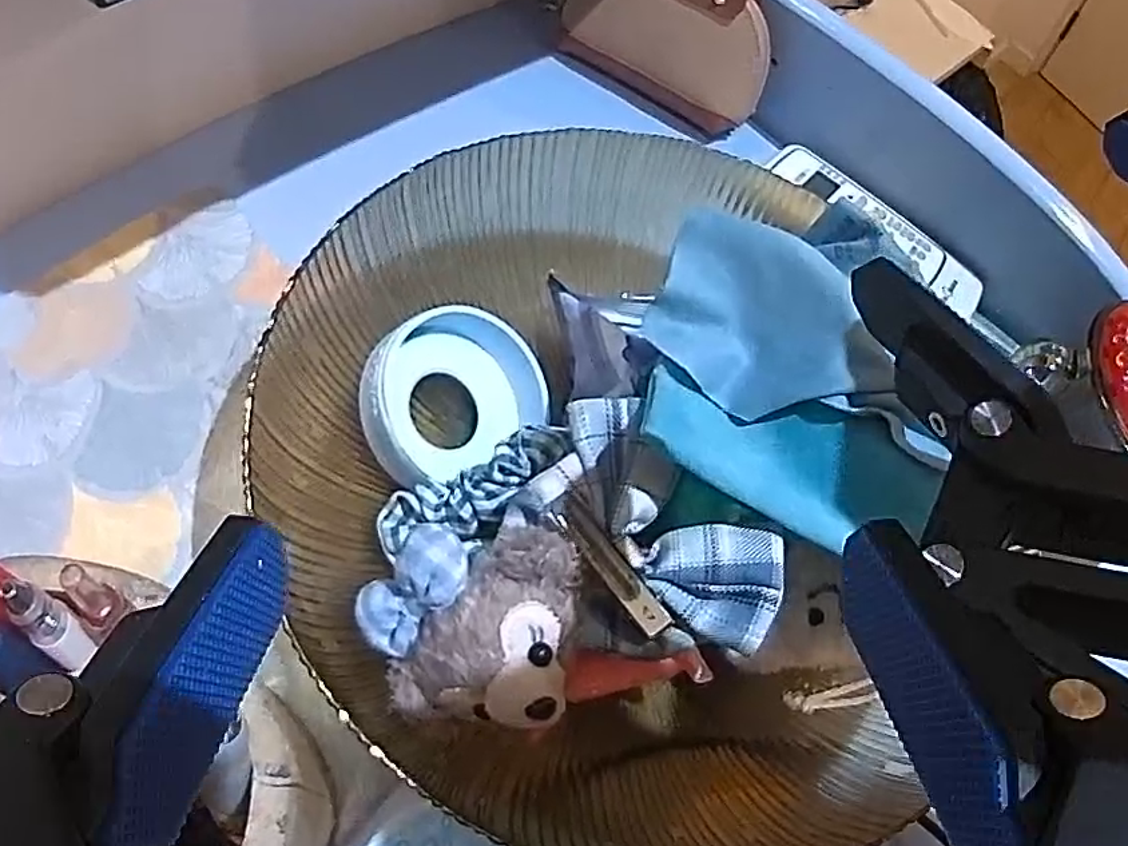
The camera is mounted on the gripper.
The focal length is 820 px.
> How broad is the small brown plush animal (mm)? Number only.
37
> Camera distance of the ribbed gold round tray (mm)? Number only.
221
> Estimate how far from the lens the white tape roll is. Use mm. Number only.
295
